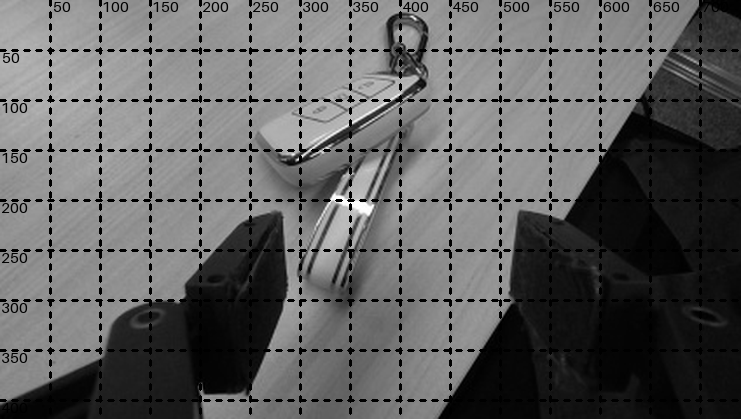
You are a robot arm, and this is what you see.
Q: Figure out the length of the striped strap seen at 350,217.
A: 55 mm
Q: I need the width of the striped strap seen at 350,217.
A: 16 mm
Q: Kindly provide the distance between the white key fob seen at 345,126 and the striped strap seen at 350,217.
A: 33 mm
